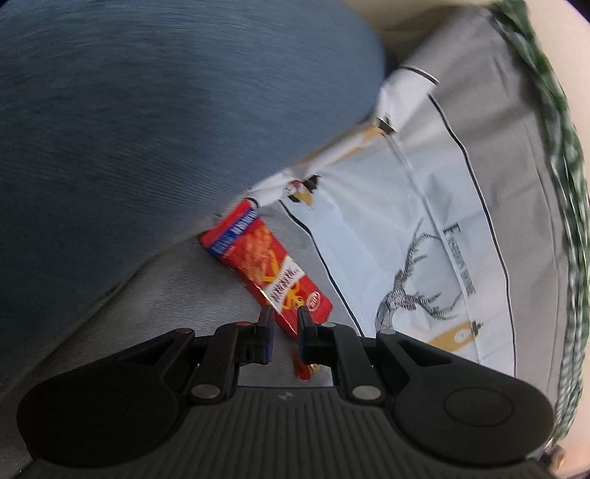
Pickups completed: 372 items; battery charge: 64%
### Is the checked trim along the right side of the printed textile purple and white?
No, it is green and white.

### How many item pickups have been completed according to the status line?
A total of 372 items have been picked up.

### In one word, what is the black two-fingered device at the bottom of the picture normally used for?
Gripping

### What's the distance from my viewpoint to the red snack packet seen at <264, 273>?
about 24 centimetres

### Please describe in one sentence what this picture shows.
A black gripper is positioned before a red packet lying on grey fabric, between a large blue fabric object and a pale printed textile with a deer design and a green checked edge.

